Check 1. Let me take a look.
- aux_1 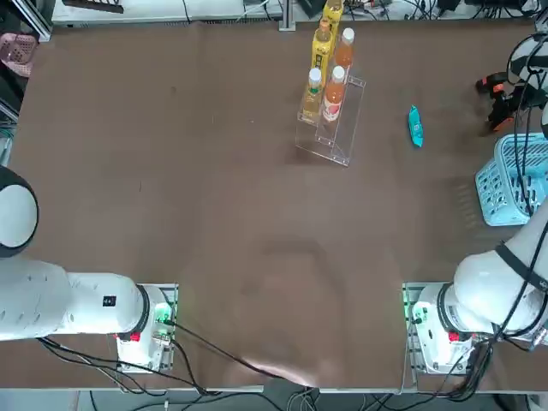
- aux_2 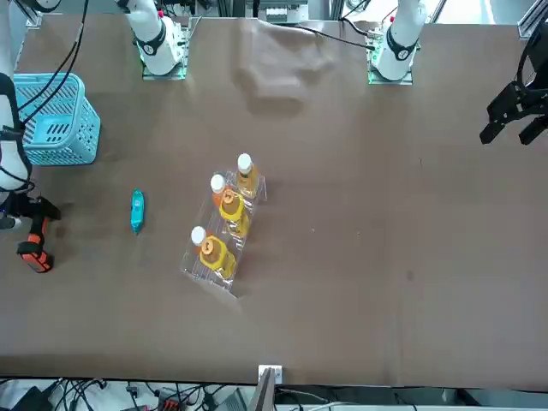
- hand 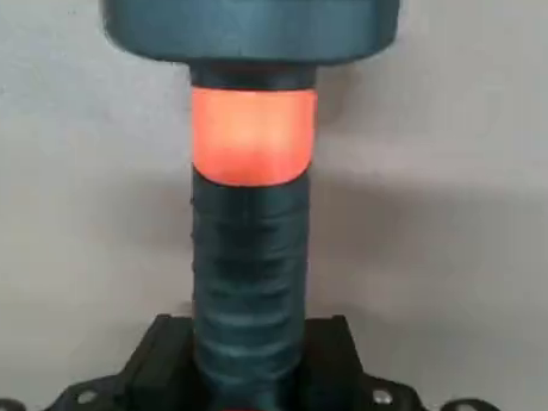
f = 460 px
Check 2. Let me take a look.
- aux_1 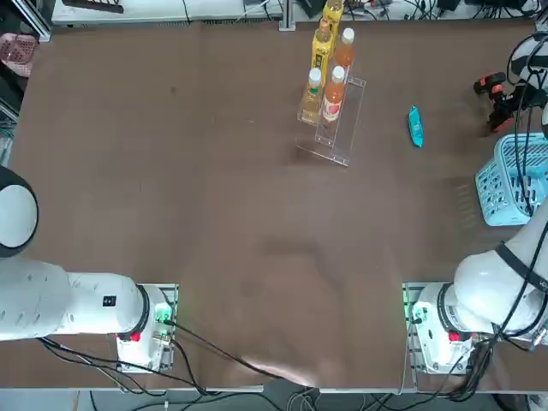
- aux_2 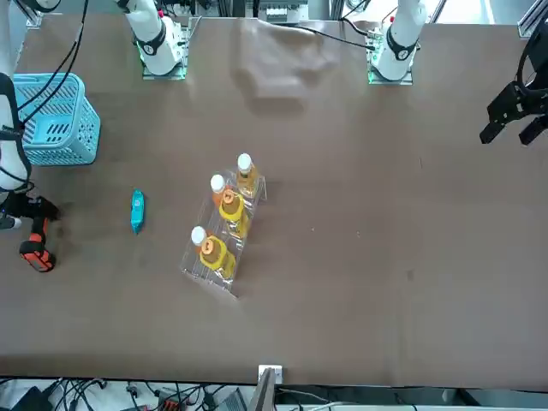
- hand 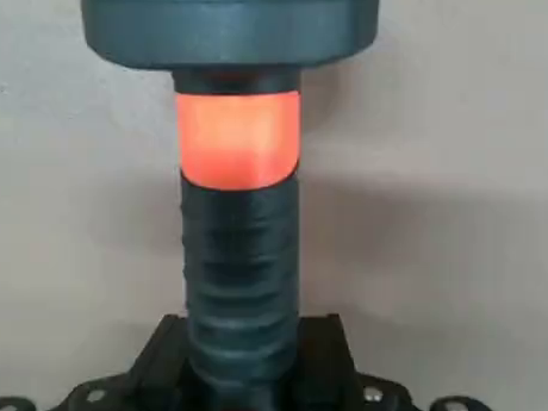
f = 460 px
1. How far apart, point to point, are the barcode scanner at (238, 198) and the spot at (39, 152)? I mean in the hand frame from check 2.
Roughly 124 millimeters.
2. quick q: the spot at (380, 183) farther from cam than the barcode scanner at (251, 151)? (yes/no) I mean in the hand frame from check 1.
Yes.
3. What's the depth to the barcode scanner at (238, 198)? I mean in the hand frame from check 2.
Around 94 millimeters.
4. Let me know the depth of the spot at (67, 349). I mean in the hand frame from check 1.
Looks like 194 millimeters.
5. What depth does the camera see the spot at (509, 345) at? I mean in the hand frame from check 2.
187 millimeters, roughly.
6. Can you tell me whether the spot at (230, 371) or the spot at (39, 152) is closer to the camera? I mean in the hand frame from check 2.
the spot at (230, 371)
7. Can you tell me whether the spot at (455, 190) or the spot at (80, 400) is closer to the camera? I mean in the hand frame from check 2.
Looks like the spot at (80, 400).
